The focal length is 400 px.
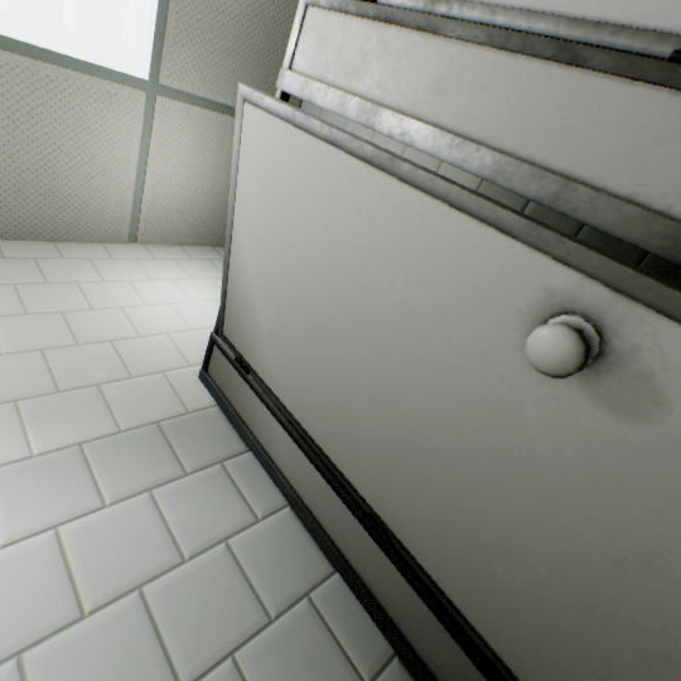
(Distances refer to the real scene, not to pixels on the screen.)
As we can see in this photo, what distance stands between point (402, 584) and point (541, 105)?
1.10 metres

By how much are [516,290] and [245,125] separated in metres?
0.82

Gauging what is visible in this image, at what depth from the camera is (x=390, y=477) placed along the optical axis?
1006mm

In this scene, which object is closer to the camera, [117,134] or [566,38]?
[566,38]

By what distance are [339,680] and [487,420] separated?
0.80 meters

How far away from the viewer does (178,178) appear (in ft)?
7.86

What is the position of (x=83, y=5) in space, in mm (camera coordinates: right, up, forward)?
(-1129, 1474, 1654)

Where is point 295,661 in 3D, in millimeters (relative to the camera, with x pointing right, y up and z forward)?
(-115, -796, 1031)

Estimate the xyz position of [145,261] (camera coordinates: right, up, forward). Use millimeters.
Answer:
(-1171, 476, 2336)

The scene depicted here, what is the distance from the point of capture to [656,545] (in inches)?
24.2

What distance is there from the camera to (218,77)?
220 cm

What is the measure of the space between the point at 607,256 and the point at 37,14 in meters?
2.30

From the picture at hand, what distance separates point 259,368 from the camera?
135 cm

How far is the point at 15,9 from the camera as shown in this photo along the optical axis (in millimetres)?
1525

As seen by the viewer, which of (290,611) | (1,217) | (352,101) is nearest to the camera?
(352,101)

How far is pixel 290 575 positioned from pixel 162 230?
7.16ft

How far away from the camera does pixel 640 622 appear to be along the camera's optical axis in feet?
2.18

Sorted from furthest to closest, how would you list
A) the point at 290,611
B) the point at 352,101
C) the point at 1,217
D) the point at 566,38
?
1. the point at 1,217
2. the point at 290,611
3. the point at 352,101
4. the point at 566,38

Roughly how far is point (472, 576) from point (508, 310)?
597mm

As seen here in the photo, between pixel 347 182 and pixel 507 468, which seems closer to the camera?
pixel 507 468

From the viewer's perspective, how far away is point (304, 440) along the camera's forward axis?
1248mm

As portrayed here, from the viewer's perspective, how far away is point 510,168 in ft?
2.42

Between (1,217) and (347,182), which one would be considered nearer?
(347,182)
